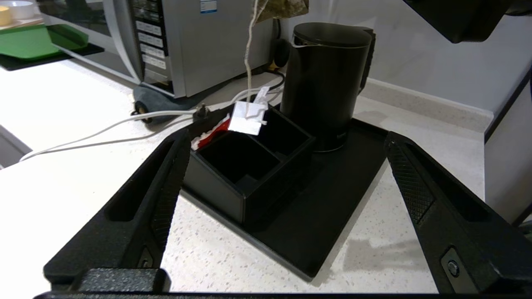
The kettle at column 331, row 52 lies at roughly 37.3 cm from the camera.
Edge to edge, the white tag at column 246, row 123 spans 4.3 cm.
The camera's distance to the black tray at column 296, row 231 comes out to 32.4 cm.
